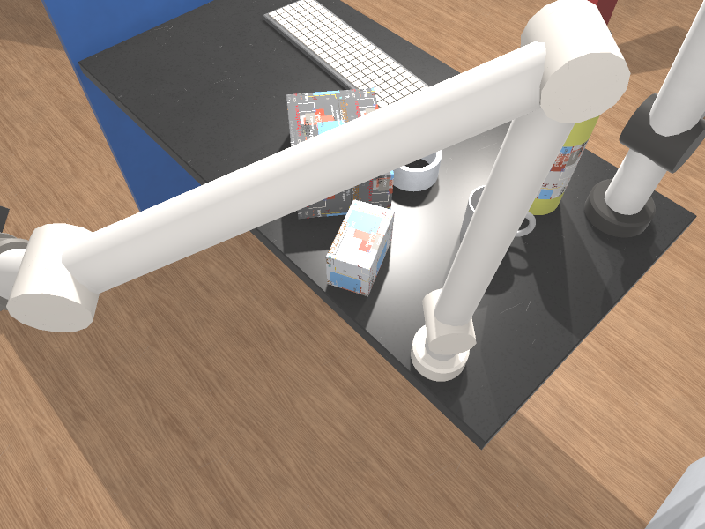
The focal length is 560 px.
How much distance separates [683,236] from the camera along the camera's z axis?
1.749 m

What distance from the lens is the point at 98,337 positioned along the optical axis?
153.6cm

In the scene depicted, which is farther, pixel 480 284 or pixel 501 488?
pixel 501 488

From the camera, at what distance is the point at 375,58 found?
3.823 ft

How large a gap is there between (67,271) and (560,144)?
390mm

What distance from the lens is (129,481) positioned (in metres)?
1.322

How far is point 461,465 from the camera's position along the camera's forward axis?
4.422ft

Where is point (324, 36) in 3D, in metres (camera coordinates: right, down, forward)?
(-0.059, -0.487, 1.208)

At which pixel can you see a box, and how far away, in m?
(359, 247), 0.819 m

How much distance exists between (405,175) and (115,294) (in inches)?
40.97

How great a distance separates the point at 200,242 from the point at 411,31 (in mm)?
2193

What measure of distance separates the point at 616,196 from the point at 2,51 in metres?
2.395

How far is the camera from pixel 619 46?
231.1 cm

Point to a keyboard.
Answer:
[343,51]

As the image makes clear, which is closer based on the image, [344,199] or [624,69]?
[624,69]

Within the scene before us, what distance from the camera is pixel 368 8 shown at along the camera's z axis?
8.056 feet

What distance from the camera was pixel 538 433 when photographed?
1.394 m

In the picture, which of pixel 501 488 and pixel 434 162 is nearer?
pixel 434 162

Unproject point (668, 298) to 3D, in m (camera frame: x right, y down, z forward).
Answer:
(0.906, 0.097, 1.620)
